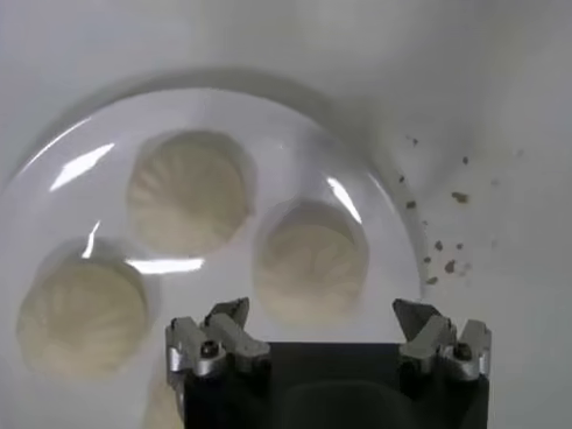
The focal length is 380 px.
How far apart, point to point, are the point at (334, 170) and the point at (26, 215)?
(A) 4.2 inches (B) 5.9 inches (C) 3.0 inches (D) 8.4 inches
(D) 8.4 inches
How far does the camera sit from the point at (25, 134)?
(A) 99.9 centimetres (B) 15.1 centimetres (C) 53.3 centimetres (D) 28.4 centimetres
(D) 28.4 centimetres
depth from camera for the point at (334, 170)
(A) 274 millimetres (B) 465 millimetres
(A) 274 millimetres
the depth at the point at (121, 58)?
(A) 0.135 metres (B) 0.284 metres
(B) 0.284 metres
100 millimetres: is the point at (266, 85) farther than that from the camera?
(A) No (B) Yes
(B) Yes
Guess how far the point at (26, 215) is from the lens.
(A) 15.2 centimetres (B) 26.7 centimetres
(B) 26.7 centimetres
